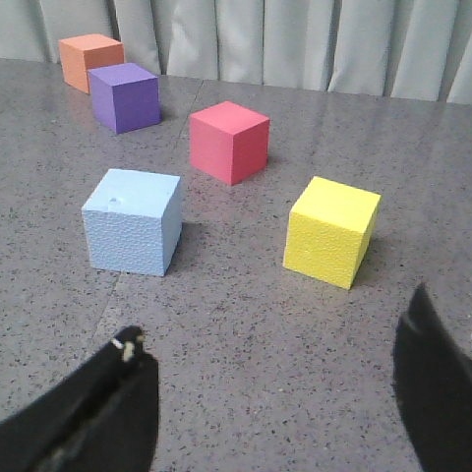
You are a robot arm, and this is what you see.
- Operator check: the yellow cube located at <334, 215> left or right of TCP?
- The yellow cube located at <334, 215>? right.
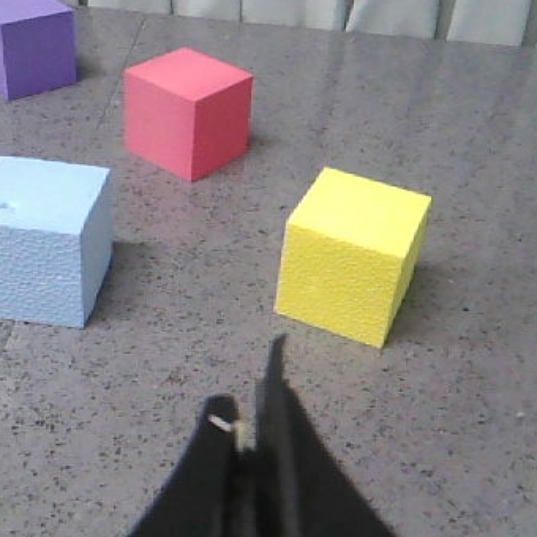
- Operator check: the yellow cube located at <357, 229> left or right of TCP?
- The yellow cube located at <357, 229>? right.
